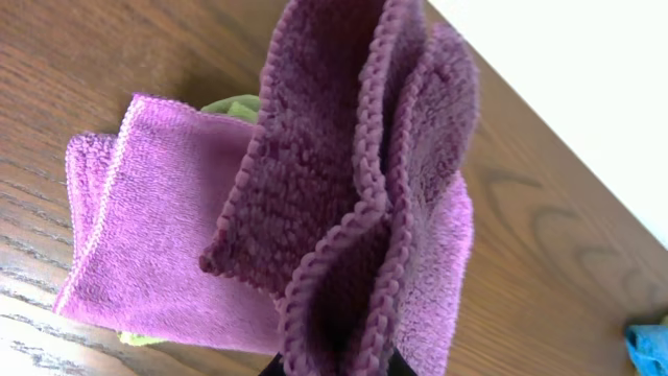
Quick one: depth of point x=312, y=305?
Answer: The camera is 7.3 cm from point x=312, y=305.
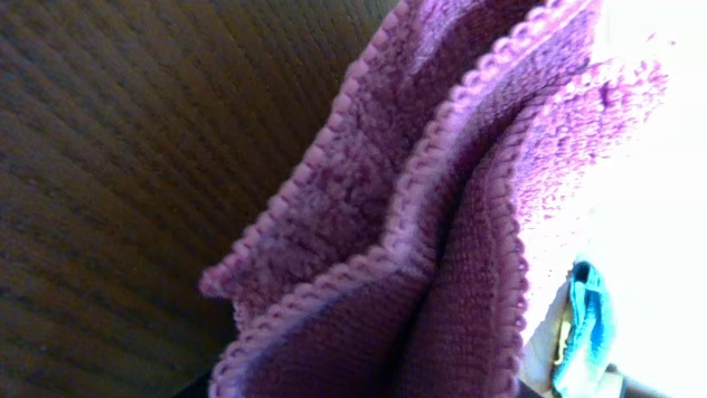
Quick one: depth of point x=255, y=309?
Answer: The camera is 7.4 cm from point x=255, y=309.
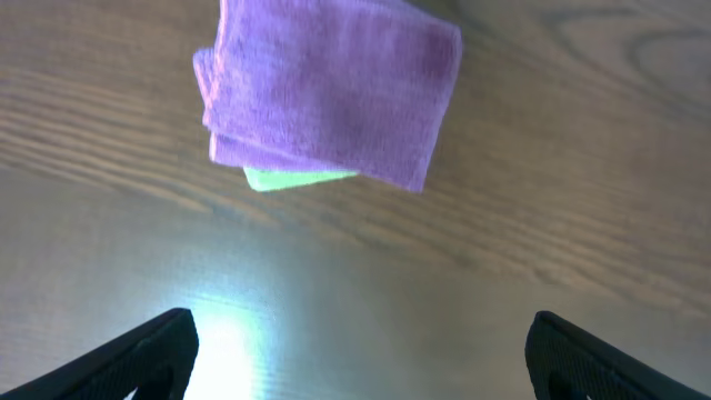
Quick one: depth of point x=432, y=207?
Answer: The camera is 33.1 cm from point x=432, y=207.
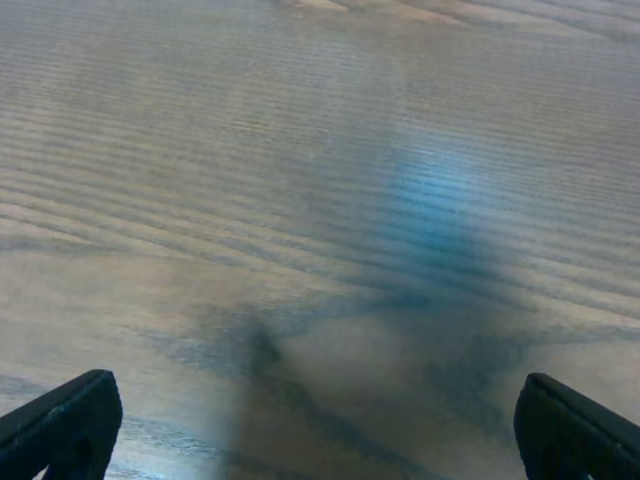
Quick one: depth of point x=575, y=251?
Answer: The camera is 20.2 cm from point x=575, y=251.
